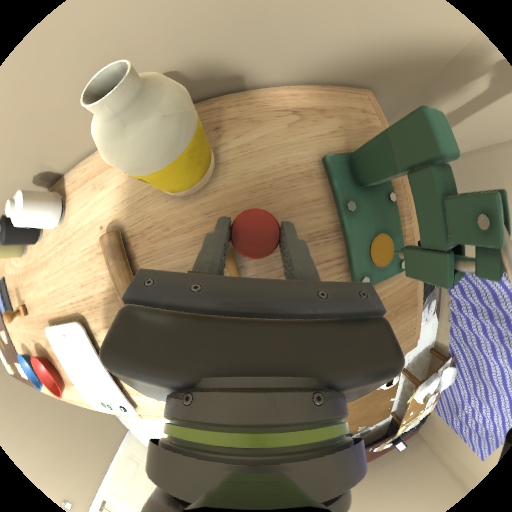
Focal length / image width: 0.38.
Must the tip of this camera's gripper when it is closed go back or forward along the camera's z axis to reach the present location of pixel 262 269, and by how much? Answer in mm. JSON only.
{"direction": "forward", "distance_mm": 64}

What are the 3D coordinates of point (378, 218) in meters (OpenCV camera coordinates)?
(0.159, -0.049, 0.211)

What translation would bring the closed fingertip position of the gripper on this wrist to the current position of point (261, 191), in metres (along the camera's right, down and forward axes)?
(0.007, -0.052, 0.054)

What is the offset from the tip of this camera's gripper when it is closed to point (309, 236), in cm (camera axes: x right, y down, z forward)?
(6.5, 0.0, 6.3)

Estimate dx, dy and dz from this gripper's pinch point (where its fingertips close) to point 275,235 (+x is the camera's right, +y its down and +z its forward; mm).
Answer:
(16, 7, -10)

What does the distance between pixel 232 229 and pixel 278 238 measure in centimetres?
3.7

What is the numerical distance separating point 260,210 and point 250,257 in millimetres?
38

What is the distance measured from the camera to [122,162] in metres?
0.092

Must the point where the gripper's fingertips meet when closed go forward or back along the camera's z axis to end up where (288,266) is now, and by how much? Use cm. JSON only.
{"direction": "back", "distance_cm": 4.3}

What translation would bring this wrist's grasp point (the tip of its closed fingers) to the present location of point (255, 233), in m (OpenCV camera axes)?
(0.000, 0.005, -0.011)

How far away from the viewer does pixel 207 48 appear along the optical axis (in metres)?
0.107

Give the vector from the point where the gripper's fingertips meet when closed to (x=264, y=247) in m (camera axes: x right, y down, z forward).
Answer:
(0.007, 0.016, -0.010)

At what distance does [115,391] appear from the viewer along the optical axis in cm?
22.1

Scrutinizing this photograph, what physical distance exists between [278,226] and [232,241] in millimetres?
39

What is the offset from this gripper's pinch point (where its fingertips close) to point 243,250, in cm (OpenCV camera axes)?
(-0.9, 1.9, -1.0)

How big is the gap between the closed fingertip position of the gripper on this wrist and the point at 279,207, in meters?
0.072

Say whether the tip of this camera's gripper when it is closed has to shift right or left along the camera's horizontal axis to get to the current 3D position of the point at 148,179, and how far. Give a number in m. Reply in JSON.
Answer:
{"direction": "left", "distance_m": 0.086}

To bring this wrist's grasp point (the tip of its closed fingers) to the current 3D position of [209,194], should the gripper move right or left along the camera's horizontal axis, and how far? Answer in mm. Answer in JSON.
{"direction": "left", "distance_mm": 54}

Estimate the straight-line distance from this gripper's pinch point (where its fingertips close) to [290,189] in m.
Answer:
0.089

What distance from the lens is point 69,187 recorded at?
19.5 centimetres
